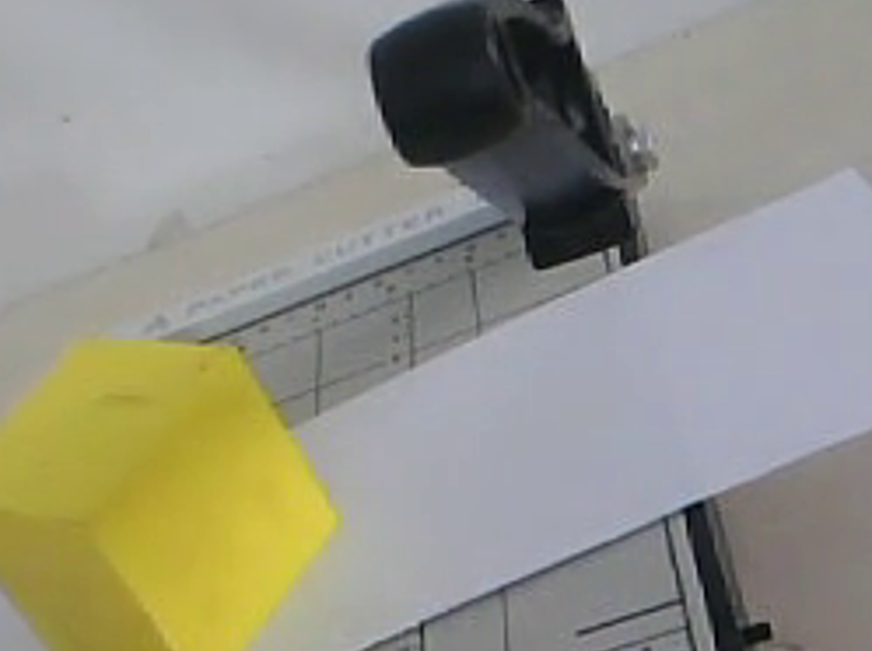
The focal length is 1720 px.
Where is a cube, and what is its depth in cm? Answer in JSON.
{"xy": [145, 512], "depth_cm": 39.3}
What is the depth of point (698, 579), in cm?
36.9
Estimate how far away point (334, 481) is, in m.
0.46
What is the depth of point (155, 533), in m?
0.40
